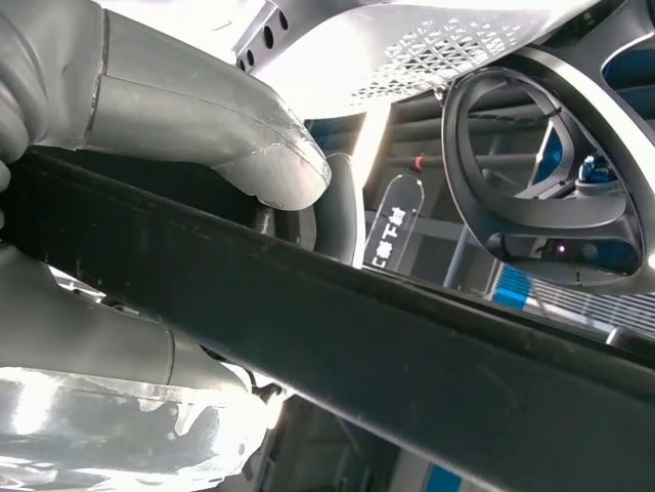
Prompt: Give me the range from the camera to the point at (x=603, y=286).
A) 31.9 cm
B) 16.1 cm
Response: A)

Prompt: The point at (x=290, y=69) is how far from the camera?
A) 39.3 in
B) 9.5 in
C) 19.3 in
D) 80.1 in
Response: B)

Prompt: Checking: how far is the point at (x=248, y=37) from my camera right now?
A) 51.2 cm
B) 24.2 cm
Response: B)

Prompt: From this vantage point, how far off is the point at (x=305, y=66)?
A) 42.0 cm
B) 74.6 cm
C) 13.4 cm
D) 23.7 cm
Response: D)

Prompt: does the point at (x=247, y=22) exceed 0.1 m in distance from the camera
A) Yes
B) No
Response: A)

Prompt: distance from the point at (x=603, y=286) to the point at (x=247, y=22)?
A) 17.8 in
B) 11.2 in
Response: B)

